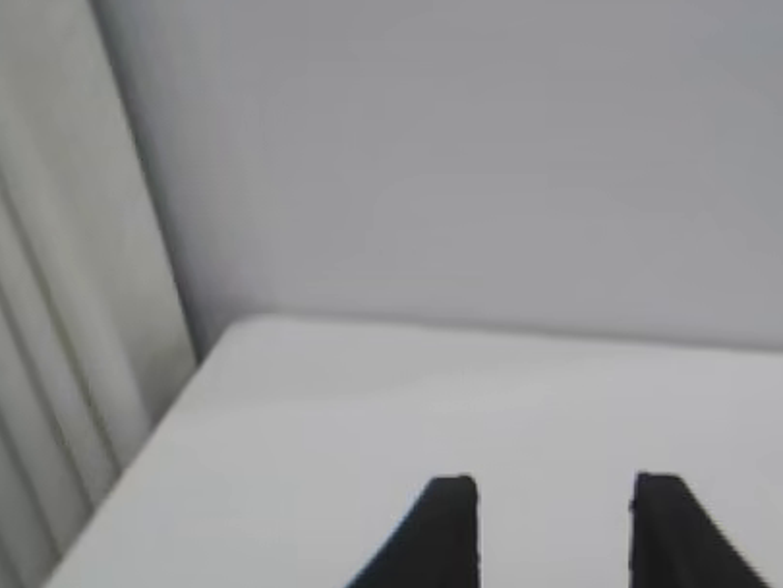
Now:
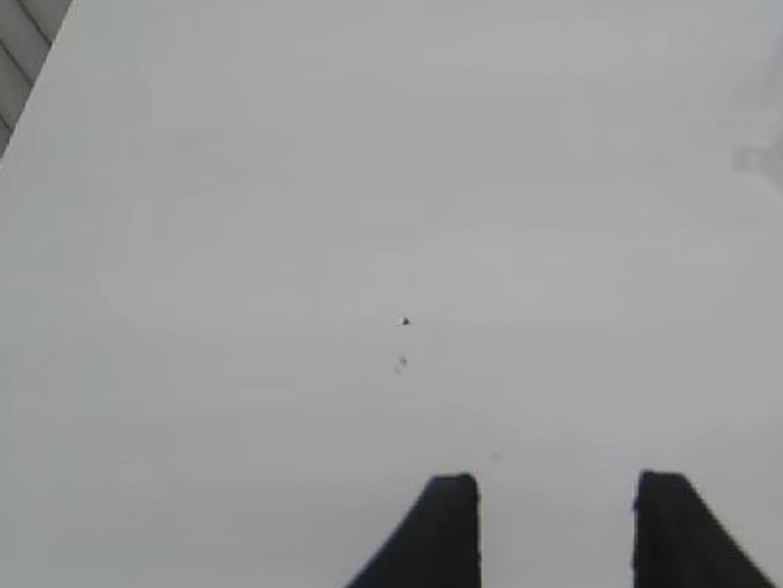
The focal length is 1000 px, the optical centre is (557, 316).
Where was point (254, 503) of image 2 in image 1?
out of view
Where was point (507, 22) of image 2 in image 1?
[572, 528]
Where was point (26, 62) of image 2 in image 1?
[93, 492]
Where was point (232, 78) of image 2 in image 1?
[289, 559]
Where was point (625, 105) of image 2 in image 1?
out of view
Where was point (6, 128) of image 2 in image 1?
[56, 554]
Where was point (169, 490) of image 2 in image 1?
out of view
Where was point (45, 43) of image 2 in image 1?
[117, 474]
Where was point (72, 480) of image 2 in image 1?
out of view
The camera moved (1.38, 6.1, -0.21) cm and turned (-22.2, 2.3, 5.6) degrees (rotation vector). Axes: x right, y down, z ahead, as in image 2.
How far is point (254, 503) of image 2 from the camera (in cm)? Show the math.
In image 1: out of view, so can't triangulate
Depth ≈ 39.6 cm
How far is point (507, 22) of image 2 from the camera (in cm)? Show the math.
In image 1: (572, 528)
Lens distortion: small
Corrected for the turn = (572, 528) rotated by (22.2, -2.3, -5.6) degrees = (533, 136)
Disparity in y = 136 − 22 = 114 px
Pixels from centre = 136 − 316 = -180 px
Depth = (focal length × move down − pixels from centre × move ahead) / disparity = (1000 × 6.1 − (-180) × (-0.21)) / 114 = (6100 − 37.8) / 114 = 6062.2 / 114 = 53.2 cm
